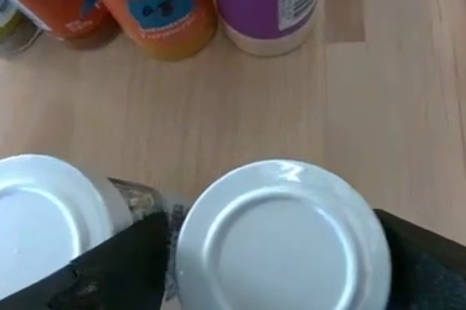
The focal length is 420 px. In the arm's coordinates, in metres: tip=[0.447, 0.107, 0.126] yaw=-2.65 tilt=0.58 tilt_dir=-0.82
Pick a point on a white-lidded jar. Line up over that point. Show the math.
White-lidded jar: at (282, 269)
Spot straight below the gripper: (269, 228)
Error right in the image ~ 0.004 m
Error up in the image ~ -0.009 m
Image right, in the arm's axes = (cos(yaw), sin(yaw)) = (cos(-2.65), sin(-2.65)) = (-0.882, -0.472)
Image up, in the arm's axes = (-sin(yaw), cos(yaw)) = (0.472, -0.882)
Move = error right * image right + error up * image up = 0.004 * (-0.882, -0.472) + (-0.009) * (0.472, -0.882) = (-0.008, 0.006) m
Goal = tip + move = (0.447, 0.107) + (-0.008, 0.006) = (0.439, 0.113) m
Length of the move = sqrt((-0.008)**2 + 0.006**2) = 0.010 m
Lined up before moving (within 0.02 m)? 0.010 < 0.02, so yes
